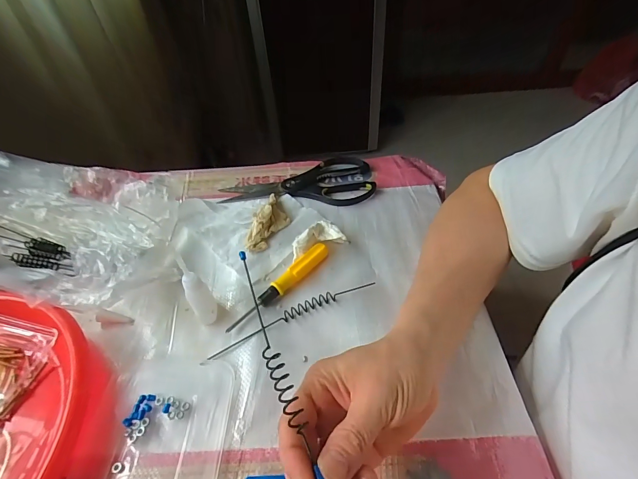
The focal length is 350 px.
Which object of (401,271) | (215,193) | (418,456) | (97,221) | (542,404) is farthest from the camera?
(215,193)

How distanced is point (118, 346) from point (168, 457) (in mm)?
131

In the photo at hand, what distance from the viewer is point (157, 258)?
0.429 meters

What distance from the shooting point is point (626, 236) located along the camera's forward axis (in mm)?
241

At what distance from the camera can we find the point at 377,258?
0.411 meters

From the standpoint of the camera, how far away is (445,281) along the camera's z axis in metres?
0.300

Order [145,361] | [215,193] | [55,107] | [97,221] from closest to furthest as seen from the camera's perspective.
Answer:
1. [145,361]
2. [97,221]
3. [215,193]
4. [55,107]

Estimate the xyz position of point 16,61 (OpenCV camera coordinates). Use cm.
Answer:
(-80.2, -47.2, 92.1)

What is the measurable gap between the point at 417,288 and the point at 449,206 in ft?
0.386

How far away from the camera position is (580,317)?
27.1 centimetres

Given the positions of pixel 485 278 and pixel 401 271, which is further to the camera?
pixel 401 271

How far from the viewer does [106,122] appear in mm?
1127

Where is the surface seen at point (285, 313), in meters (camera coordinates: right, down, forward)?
(-0.035, 0.077, 0.360)

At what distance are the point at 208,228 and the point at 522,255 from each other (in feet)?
1.170

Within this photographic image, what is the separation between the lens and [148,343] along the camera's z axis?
0.356 meters

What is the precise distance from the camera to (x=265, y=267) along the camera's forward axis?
1.350ft

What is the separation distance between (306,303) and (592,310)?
242mm

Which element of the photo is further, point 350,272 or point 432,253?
point 350,272

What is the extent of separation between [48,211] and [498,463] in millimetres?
565

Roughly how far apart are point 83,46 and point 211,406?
1057mm

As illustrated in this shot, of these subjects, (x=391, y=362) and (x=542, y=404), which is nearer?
(x=391, y=362)

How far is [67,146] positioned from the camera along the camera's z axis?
3.800ft

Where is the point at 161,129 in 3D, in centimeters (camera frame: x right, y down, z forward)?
(-64.6, -45.2, 142.8)
